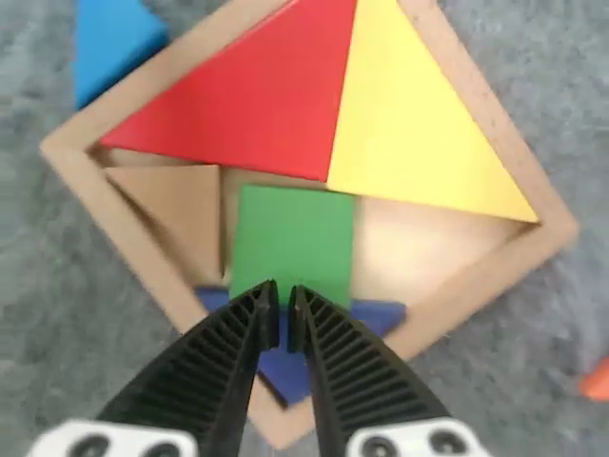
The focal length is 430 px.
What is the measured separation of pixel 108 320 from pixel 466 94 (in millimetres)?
134

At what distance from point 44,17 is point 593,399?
222 millimetres

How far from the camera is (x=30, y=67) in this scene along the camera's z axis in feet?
0.434

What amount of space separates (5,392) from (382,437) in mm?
133

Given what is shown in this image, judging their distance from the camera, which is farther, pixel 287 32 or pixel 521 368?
pixel 521 368

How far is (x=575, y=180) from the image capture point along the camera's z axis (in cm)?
14.5

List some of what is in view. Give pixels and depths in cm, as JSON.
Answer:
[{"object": "tan triangle", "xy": [176, 204], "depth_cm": 13.1}]

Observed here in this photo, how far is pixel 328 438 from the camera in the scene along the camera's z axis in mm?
83

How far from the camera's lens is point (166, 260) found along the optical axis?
0.131 m

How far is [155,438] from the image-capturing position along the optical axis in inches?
2.88

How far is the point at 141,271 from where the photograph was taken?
0.433ft

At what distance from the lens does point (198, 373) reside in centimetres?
9.1

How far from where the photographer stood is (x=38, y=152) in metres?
0.135

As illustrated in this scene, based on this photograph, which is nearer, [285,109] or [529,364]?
[285,109]

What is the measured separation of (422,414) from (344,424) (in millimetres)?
16

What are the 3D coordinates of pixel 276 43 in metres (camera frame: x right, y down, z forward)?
(-0.011, -0.054, 0.126)

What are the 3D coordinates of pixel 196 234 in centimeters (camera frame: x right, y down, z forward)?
(-3.6, 0.2, 13.2)
